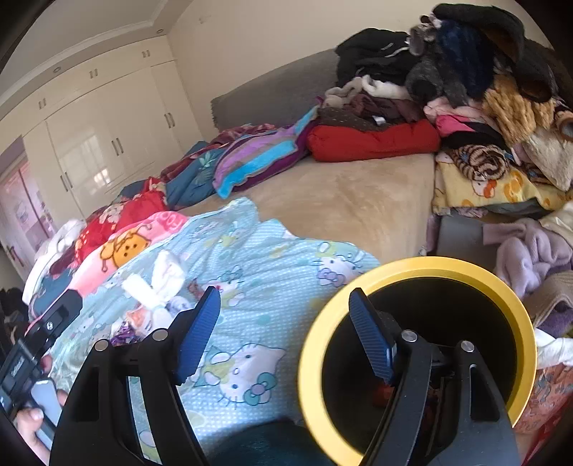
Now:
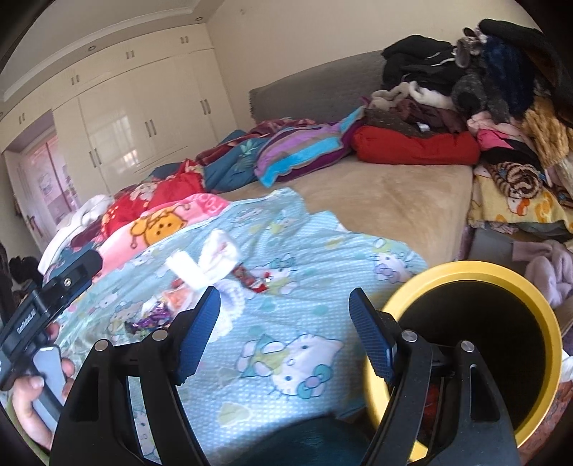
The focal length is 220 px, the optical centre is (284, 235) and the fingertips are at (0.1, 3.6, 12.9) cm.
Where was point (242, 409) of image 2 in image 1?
[197, 416]
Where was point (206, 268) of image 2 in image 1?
[158, 288]
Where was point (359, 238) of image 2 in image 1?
[302, 244]
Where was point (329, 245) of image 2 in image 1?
[274, 254]
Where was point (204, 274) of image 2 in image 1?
[157, 294]
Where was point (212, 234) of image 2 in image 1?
[159, 256]
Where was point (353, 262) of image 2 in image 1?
[296, 269]
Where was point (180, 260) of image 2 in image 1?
[133, 283]
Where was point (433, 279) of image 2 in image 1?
[380, 279]
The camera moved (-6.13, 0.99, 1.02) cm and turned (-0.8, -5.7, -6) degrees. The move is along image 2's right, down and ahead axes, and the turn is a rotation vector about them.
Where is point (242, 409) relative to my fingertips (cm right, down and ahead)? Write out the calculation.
Match in image 1: (197, 416)
Lens distortion: too large to triangulate
Estimated depth ~ 18.4 cm
Right of the camera ~ -4.7 cm
Down from the camera ~ 19.2 cm
From the fingertips = (right, down, depth) - fingertips = (-4.7, 19.2, 18.4) - (0.1, 3.6, 12.9) = (-4.8, 15.6, 5.5) cm
Would the fingertips close on that exact spot? no
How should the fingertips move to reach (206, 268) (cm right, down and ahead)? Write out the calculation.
Match in image 1: (158, 288)
Lens distortion: too large to triangulate
Estimated depth ~ 31.6 cm
Right of the camera ~ -11.9 cm
Down from the camera ~ 5.0 cm
From the fingertips = (right, down, depth) - fingertips = (-11.9, 5.0, 31.6) - (0.1, 3.6, 12.9) = (-12.0, 1.4, 18.7) cm
Would the fingertips close on that exact spot? no
